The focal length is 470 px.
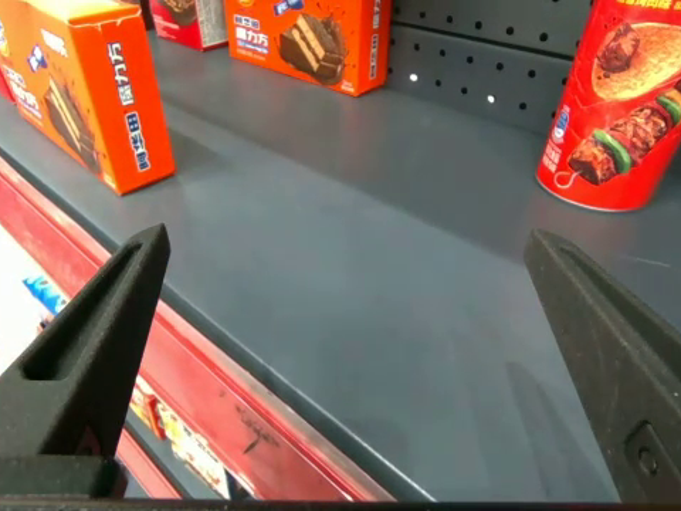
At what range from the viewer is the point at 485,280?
0.804 feet

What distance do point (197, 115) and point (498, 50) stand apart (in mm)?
242

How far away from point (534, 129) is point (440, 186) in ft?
0.39

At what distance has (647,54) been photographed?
9.34 inches

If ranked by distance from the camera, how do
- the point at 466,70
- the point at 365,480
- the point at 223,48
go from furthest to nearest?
the point at 223,48, the point at 466,70, the point at 365,480

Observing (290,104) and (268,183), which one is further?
(290,104)

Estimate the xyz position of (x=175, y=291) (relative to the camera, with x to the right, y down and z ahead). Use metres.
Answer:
(-0.084, 0.018, 0.229)

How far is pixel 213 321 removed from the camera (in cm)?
21.5

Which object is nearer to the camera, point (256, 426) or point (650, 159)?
point (256, 426)

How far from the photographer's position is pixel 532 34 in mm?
335

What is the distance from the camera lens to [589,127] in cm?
27.1

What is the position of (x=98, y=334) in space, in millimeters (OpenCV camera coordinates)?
(-44, 14, 81)

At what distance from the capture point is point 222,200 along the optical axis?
28.5 centimetres

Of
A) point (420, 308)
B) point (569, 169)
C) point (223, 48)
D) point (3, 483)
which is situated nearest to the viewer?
point (3, 483)

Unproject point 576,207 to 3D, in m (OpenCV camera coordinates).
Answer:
(0.149, -0.030, 0.298)

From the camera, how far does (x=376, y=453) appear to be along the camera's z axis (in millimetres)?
173

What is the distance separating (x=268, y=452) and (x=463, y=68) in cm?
33.2

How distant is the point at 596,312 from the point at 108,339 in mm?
95

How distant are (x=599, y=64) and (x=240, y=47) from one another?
341mm

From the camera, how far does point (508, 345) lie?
0.21 m

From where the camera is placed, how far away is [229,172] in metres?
0.31

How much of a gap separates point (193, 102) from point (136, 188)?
0.430 ft

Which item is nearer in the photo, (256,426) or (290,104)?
(256,426)
